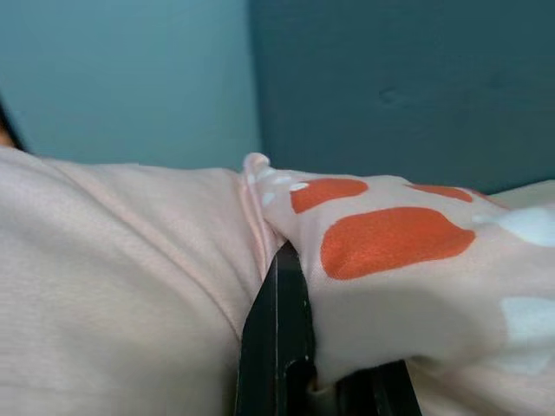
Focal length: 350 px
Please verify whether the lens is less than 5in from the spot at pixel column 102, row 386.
Yes

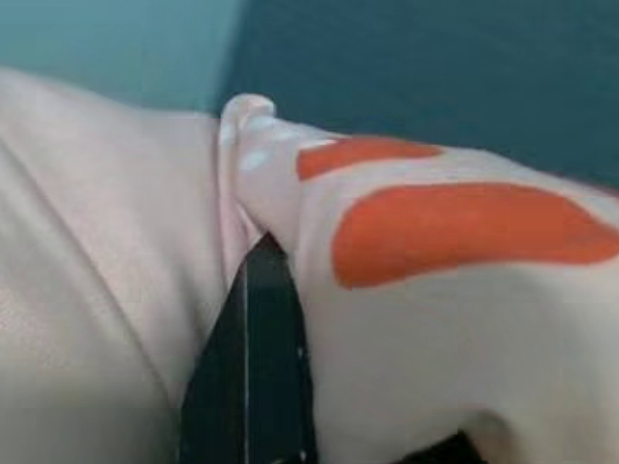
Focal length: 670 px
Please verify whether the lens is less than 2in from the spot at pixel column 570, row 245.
No

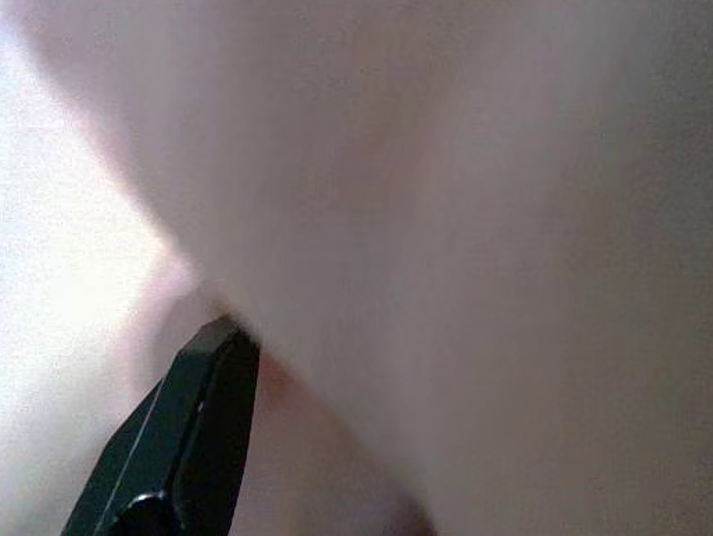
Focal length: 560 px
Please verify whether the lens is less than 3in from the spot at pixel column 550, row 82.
Yes

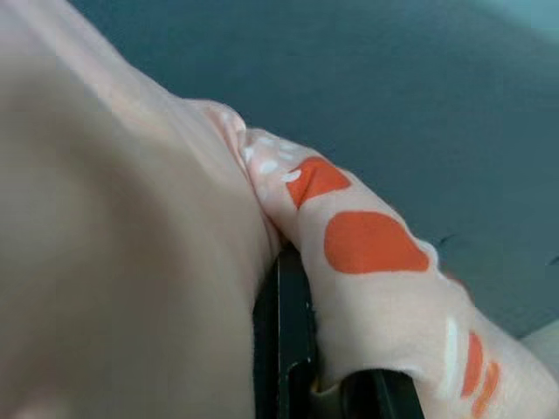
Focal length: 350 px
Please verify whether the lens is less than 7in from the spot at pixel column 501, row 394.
Yes

